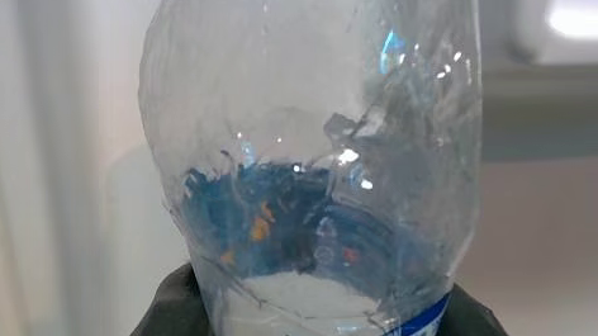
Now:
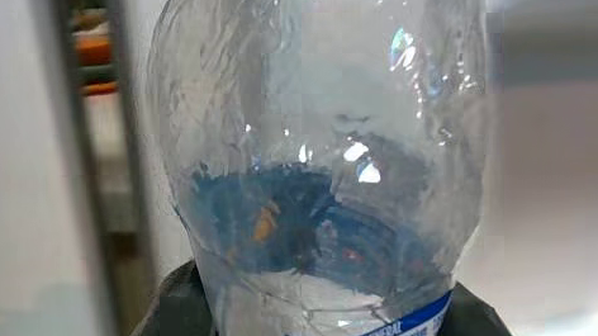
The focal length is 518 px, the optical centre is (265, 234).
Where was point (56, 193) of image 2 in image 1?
out of view
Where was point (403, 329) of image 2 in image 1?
on the gripper
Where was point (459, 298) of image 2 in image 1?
on the gripper
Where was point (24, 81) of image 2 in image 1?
out of view
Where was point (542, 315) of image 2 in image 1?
out of view
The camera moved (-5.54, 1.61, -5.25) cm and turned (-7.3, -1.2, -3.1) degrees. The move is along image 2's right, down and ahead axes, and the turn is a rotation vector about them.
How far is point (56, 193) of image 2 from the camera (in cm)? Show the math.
Same point in image 1: out of view, so can't triangulate
Depth ~ 22.8 cm
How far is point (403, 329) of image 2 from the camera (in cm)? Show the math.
Same point in image 1: it moves with the camera, so can't triangulate
Depth ~ 6.4 cm
